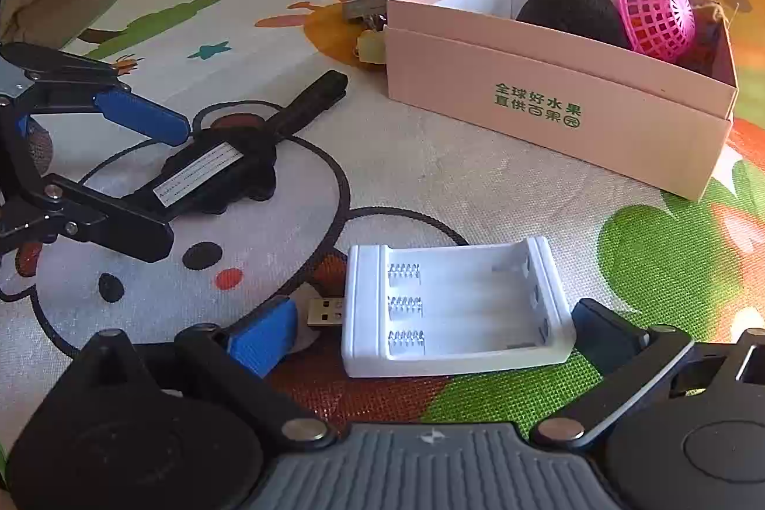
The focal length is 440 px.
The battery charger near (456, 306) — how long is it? 7.0 centimetres
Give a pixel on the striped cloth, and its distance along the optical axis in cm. No striped cloth in this image
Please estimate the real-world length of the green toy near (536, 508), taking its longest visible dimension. Can't see any green toy
